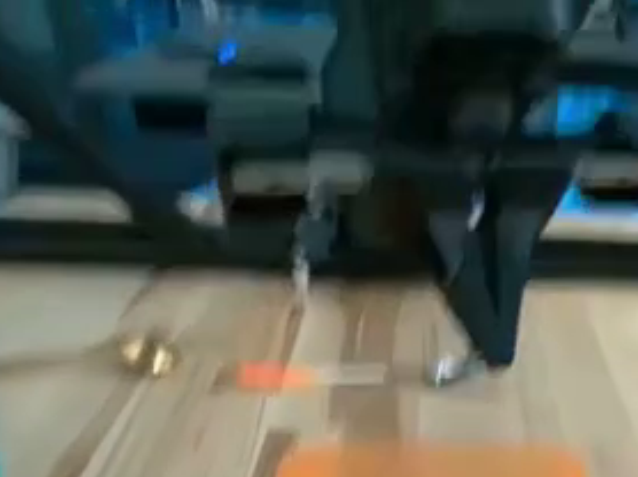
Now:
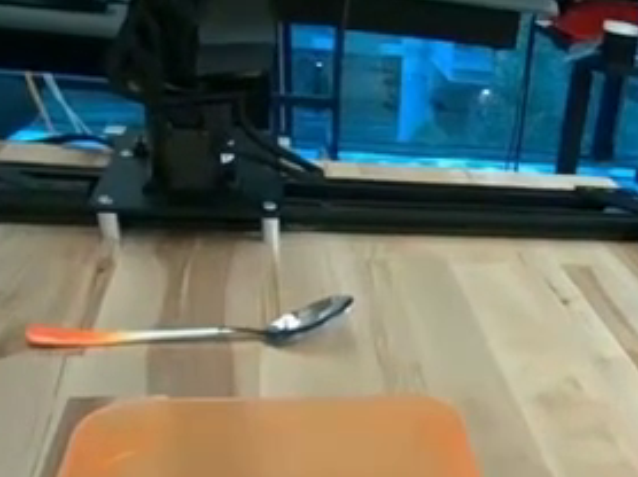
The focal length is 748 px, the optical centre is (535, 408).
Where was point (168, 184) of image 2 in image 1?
[349, 243]
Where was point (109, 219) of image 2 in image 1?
[301, 274]
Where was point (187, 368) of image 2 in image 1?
[359, 407]
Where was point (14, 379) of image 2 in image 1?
[228, 412]
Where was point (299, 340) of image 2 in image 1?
[453, 385]
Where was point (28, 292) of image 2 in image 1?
[238, 337]
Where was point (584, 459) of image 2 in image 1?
out of view
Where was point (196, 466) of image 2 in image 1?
out of view
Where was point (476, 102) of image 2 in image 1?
hidden
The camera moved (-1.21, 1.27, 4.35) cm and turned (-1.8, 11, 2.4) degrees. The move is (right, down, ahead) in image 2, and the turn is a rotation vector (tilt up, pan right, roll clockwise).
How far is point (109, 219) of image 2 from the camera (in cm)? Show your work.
Match in image 1: (301, 274)
Lens distortion: small
Without the rotation = (301, 274) rotated by (1.8, -11, -2.4) degrees = (122, 251)
Parallax in y = 251 − 219 = 32 px
Pixels from centre = 251 − 408 = -157 px
Depth = (focal length × move down − pixels from centre × move ahead) / parallax = (748 × 1.27 − (-157) × 4.35) / 32 = (949.96 − (-682.95)) / 32 = 1632.91 / 32 = 51.0 cm
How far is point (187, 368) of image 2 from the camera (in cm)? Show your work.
Match in image 1: (359, 407)
Lens distortion: small
Without the rotation = (359, 407) rotated by (1.8, -11, -2.4) degrees = (198, 394)
Parallax in y = 394 − 368 = 26 px
Pixels from centre = 394 − 408 = -14 px
Depth = (focal length × move down − pixels from centre × move ahead) / parallax = (748 × 1.27 − (-14) × 4.35) / 26 = (949.96 − (-60.9)) / 26 = 1010.86 / 26 = 38.9 cm
